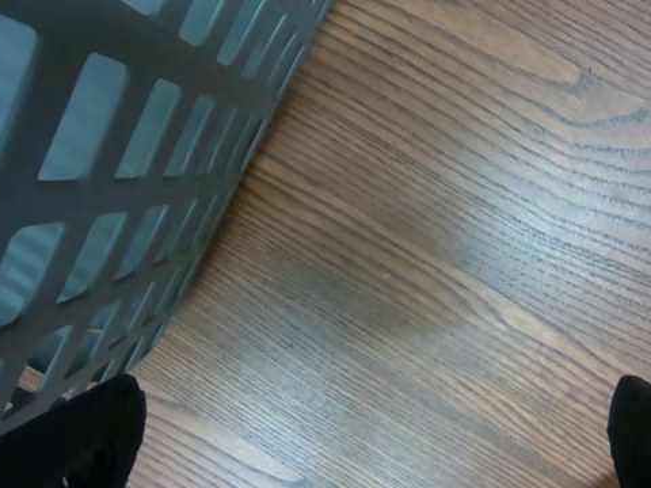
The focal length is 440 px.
From where the picture was taken, the point at [19, 460] is about 69 millimeters away.
The image puts the point at [407, 271] at a depth of 246 millimeters.
From the viewpoint of this photo, the point at [566, 72] is 217 millimeters away.
